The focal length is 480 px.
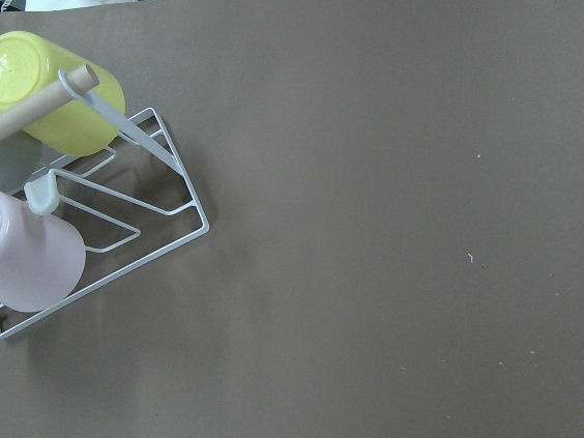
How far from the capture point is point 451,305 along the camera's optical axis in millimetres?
391

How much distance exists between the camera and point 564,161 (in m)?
0.400

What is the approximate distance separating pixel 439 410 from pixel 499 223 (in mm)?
158

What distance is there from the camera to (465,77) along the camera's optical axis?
1.401 ft

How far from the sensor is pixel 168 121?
1.523 feet

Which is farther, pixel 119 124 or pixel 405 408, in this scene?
pixel 405 408

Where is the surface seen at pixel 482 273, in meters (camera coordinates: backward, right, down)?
(-0.392, 0.154, 0.045)

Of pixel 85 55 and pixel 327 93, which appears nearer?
pixel 327 93

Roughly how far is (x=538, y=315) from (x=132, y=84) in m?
0.422

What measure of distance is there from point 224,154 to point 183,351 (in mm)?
181

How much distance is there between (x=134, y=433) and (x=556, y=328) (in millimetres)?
358

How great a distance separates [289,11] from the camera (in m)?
0.466

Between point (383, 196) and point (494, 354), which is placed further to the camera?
point (383, 196)

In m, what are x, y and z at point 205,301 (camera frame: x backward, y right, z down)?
(-0.423, -0.077, 0.073)

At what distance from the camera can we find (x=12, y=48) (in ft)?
1.009

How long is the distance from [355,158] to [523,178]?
0.139 metres

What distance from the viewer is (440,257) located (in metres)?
0.400

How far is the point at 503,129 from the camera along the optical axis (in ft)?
1.354

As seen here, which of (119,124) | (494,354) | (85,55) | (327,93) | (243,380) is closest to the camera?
(119,124)

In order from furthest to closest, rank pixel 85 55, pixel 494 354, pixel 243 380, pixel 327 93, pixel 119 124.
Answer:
pixel 85 55, pixel 327 93, pixel 243 380, pixel 494 354, pixel 119 124

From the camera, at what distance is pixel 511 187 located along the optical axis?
0.402 meters

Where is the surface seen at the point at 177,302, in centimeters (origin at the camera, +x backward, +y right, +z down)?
(-42.7, -10.2, 7.5)

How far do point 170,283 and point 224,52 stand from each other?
0.744 ft
